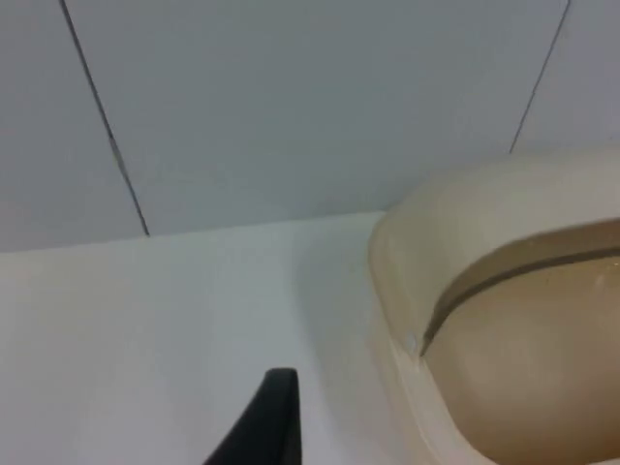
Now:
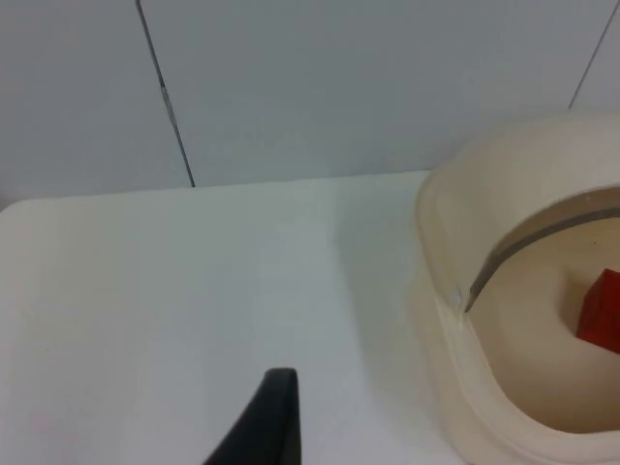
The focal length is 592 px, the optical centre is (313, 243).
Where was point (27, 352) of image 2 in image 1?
out of view
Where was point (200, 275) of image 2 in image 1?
[154, 325]
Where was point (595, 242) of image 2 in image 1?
[543, 277]
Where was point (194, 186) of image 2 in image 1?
[148, 235]
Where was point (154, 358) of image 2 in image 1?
[107, 415]
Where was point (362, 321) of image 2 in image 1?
[321, 365]
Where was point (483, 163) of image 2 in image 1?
[430, 209]
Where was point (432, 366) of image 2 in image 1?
[392, 409]
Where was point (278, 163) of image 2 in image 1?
[232, 208]
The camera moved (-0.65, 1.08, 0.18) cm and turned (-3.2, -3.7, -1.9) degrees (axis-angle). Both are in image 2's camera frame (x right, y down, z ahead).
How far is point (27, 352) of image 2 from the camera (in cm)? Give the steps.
Match in image 1: out of view, so can't triangulate
Depth ≈ 55.3 cm
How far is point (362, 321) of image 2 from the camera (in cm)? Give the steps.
Match in image 1: (321, 365)
Lens distortion: small
Without the rotation = (321, 365) rotated by (3.2, 3.7, 1.9) degrees = (356, 332)
Shift in y = 332 - 321 = 11 px
Pixels from centre = 332 - 243 = 89 px
Depth = (focal length · move down - pixels from centre · move ahead) / shift = (592 · 1.08 - 89 · 0.18) / 11 = (639.36 - 16.02) / 11 = 623.34 / 11 = 56.7 cm
